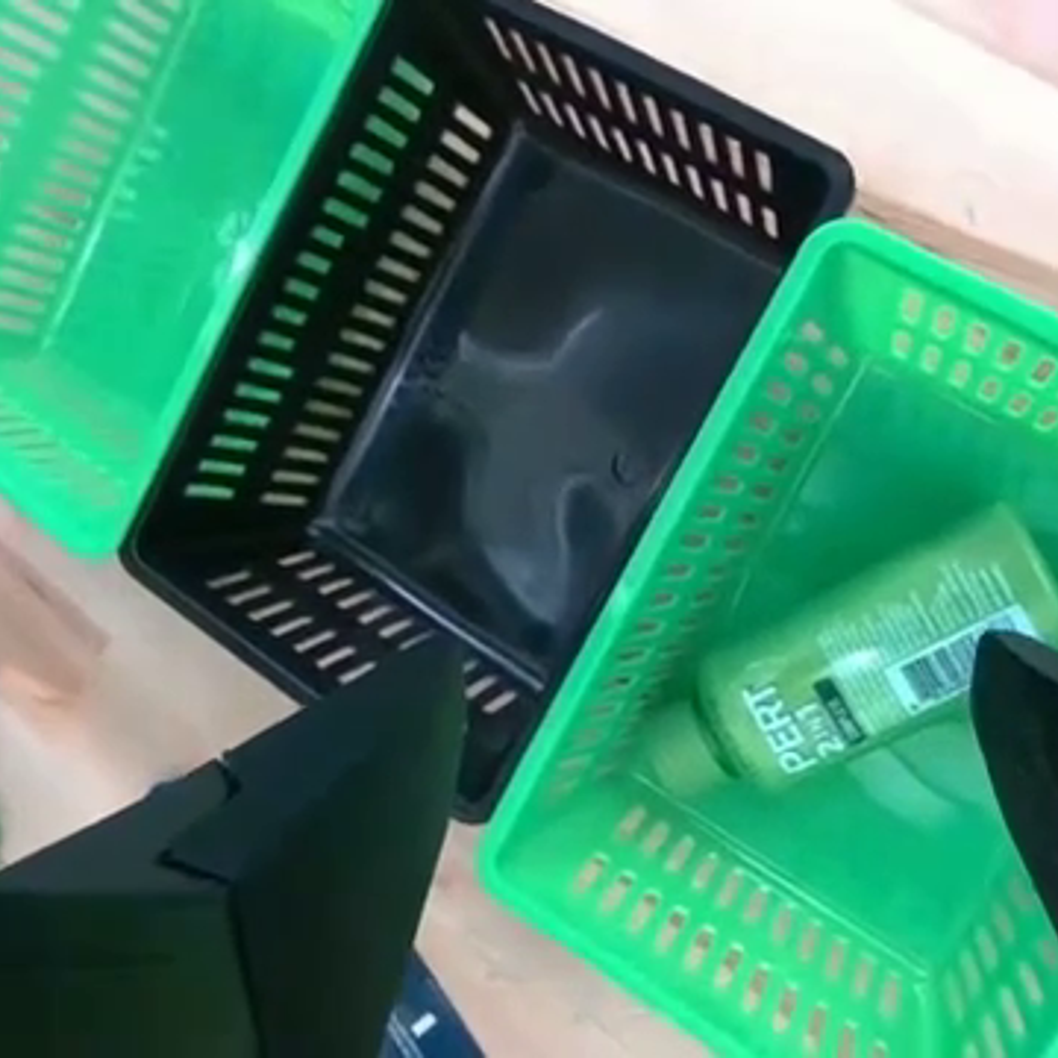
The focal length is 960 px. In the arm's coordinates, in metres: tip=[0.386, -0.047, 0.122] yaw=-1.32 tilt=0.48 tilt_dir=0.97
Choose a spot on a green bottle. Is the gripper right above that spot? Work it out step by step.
Green bottle: pixel (877, 683)
Spot straight below the gripper: (855, 609)
Gap right in the image ≈ 0.004 m
Gap up in the image ≈ -0.016 m
Image right, in the arm's axes = (cos(yaw), sin(yaw)) = (cos(-1.32), sin(-1.32)) = (0.248, -0.969)
Image up, in the arm's axes = (-sin(yaw), cos(yaw)) = (0.969, 0.248)
Move = gap right * image right + gap up * image up = 0.004 * (0.248, -0.969) + (-0.016) * (0.969, 0.248) = (-0.015, -0.008) m
Goal = tip + move = (0.386, -0.047) + (-0.015, -0.008) = (0.371, -0.055) m
Distance to move = sqrt((-0.015)^2 + (-0.008)^2) = 0.017 m
Lined up (within 0.02 m)? 0.017 < 0.02, so yes
